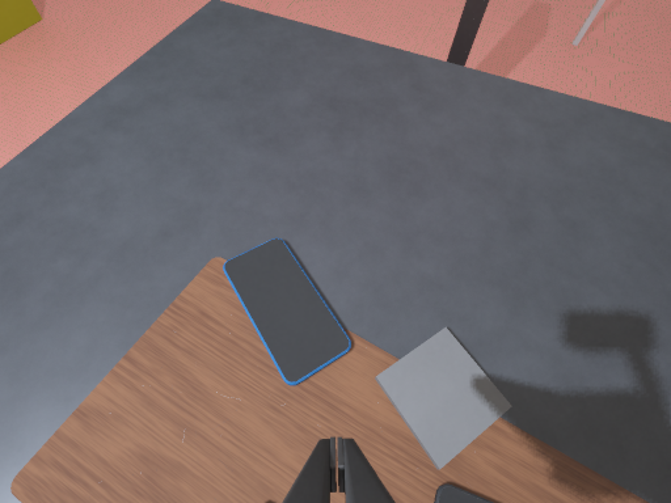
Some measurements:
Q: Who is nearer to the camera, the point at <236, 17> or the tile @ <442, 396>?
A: tile @ <442, 396>
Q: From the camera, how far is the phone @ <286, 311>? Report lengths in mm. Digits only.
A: 368
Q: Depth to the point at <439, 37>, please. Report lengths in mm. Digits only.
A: 2366
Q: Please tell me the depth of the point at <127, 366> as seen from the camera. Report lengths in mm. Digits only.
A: 339
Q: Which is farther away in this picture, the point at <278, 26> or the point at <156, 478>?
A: point at <278, 26>
